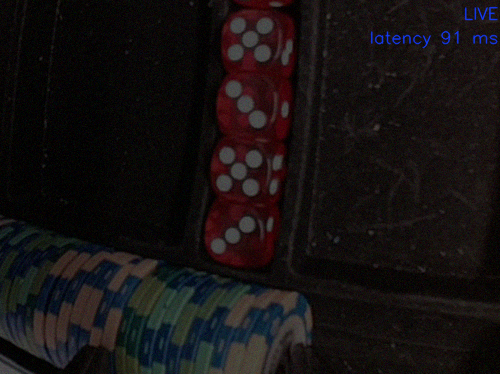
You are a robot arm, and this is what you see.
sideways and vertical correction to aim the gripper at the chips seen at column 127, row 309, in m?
0.017 to the left, then 0.010 up
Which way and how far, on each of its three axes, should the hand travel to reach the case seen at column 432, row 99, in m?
0.058 to the right, then 0.055 up, then 0.032 forward
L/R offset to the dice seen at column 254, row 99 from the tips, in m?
0.013 to the right
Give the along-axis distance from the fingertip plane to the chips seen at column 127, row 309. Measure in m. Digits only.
0.008
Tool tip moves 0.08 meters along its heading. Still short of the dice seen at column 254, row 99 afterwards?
No
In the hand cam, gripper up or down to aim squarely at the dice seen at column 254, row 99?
up
